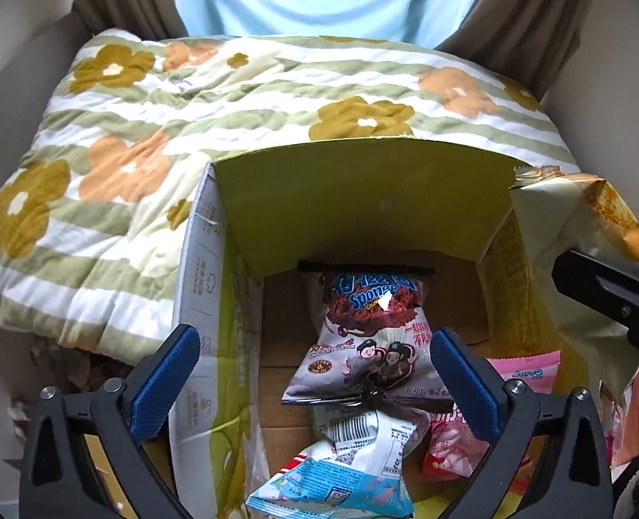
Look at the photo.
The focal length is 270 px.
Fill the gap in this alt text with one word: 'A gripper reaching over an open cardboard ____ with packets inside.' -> box
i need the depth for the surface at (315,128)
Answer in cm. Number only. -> 58.9
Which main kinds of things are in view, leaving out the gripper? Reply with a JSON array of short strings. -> ["open cardboard box", "snack packets", "floral striped fabric", "curtains"]
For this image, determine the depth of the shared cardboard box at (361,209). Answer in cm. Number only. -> 21.0
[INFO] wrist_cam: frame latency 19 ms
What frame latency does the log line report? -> 19 ms
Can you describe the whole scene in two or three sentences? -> A black gripper with blue pads reaches over an open cardboard box holding several colourful snack packets. Behind the box is striped fabric with a flower pattern, and curtains hang at the back.
